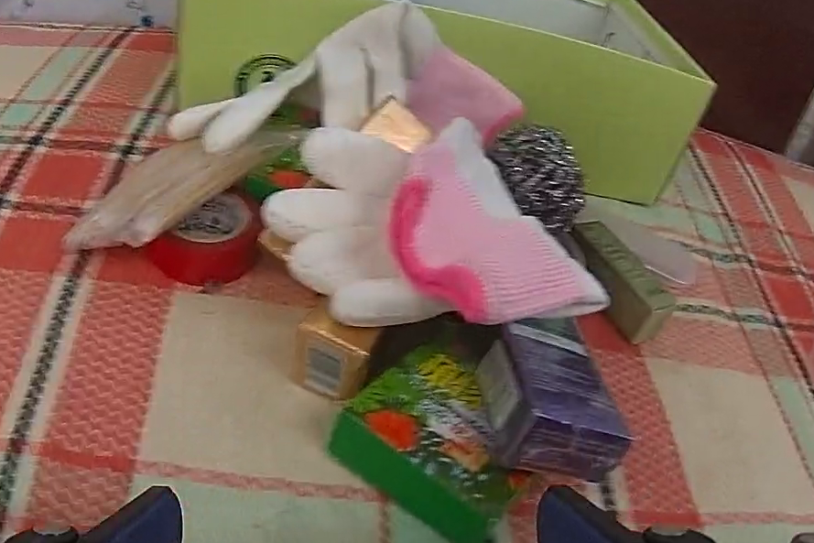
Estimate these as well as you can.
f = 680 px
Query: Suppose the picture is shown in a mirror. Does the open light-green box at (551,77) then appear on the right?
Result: No.
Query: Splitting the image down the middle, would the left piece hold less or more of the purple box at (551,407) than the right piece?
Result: Less.
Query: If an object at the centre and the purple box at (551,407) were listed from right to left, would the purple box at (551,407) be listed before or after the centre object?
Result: Before.
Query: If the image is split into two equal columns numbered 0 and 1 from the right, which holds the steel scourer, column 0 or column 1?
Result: Column 0.
